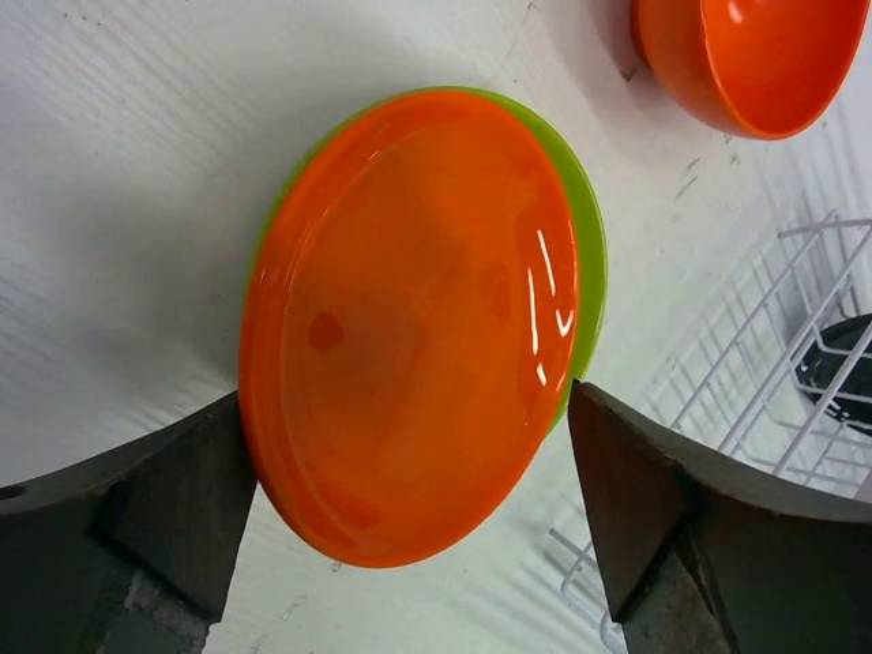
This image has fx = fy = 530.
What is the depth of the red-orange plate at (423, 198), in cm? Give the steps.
True size ≈ 14.3 cm
Opposite edges: (364, 564), (454, 90)
Size in the image = sqrt((454 - 364)^2 + (564 - 90)^2) = 482 px
Distance = focal length * true size / size in the image = 530 * 14.3 / 482 = 15.7 cm
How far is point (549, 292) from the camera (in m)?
0.197
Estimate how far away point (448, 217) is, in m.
0.164
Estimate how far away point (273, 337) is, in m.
0.130
